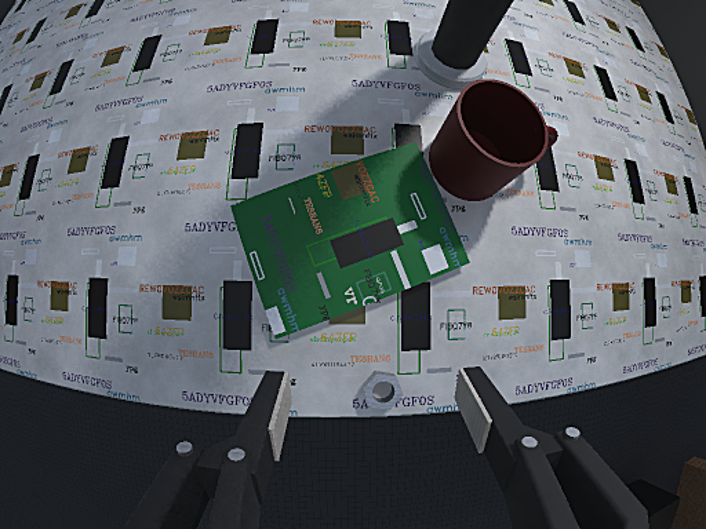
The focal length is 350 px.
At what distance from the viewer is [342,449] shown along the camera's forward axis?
3.134ft

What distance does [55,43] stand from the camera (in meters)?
0.350

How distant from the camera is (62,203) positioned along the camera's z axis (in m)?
0.316

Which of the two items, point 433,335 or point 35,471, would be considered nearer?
point 433,335

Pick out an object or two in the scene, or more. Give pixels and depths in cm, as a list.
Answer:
- nut [386,400]: 30.0 cm
- book [346,237]: 31.6 cm
- mug [497,132]: 33.0 cm

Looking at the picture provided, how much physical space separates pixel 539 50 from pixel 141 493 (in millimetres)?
1611

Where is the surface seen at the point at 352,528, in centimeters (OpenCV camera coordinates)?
(-0.2, 87.7, 91.4)

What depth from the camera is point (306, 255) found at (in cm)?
31.1

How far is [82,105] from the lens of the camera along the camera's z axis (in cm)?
33.5

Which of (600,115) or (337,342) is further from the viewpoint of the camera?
(600,115)

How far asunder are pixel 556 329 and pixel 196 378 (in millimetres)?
378

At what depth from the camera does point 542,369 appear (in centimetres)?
32.1

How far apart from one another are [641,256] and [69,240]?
722 mm

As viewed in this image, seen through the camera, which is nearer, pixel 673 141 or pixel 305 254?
pixel 305 254

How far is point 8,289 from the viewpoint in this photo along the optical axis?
0.296 meters

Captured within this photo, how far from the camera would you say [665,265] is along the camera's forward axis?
1.149ft

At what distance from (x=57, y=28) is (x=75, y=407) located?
47.51 inches

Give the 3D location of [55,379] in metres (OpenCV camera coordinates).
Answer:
(-0.353, 0.137, 0.287)
